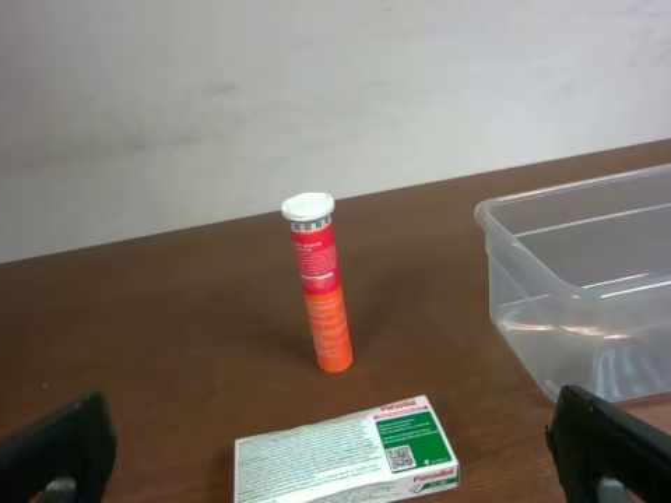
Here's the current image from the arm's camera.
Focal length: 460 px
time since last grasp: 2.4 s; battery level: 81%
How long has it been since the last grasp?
It has been 2.4 s since the last grasp.

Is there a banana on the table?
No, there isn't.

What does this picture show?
A brown tabletop against a pale wall holds an upright red and orange tube with a white lid, a white and green Panadol box and a clear plastic container, with dark gripper fingers at the edges.

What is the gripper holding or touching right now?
The gripper doesn't appear to be holding or touching anything.

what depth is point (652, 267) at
The estimated depth of point (652, 267) from the camera is 389 mm.

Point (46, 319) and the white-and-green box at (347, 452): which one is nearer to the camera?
When point (46, 319) and the white-and-green box at (347, 452) are compared by distance to the camera, the closer is the white-and-green box at (347, 452).

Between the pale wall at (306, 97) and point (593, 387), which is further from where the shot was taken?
In this photo, of point (593, 387) and the pale wall at (306, 97), the more distant one is the pale wall at (306, 97).

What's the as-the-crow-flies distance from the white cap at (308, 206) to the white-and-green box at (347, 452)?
A string stretched from the white cap at (308, 206) to the white-and-green box at (347, 452) would measure 147 mm.

